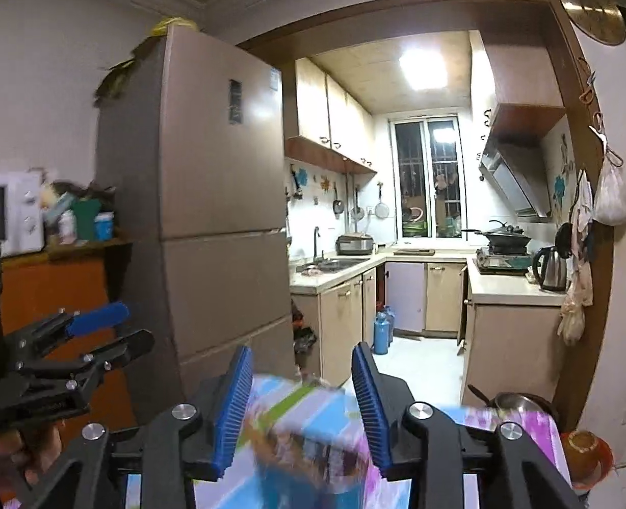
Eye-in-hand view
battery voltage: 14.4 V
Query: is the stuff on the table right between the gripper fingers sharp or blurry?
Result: blurry
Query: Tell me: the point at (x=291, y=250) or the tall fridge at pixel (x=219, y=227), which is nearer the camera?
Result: The tall fridge at pixel (x=219, y=227)
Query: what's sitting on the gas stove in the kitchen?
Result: a dark wok with a lid
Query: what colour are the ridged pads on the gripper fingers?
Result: blue
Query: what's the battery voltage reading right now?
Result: 14.4 V
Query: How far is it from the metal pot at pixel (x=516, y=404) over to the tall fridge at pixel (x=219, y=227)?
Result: 1.48 meters
